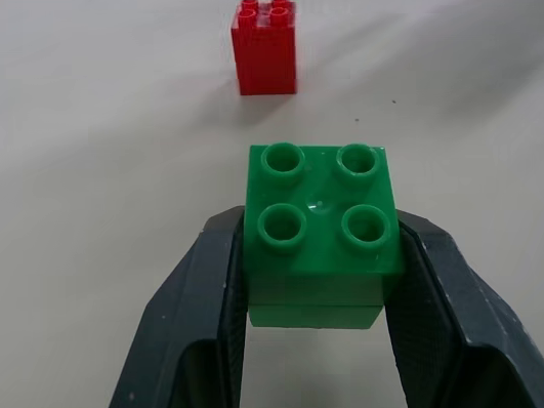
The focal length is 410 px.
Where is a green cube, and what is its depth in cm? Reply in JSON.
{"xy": [322, 245], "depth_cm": 7.9}
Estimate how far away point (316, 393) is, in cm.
8.3
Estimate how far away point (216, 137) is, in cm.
20.8
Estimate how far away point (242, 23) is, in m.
0.199
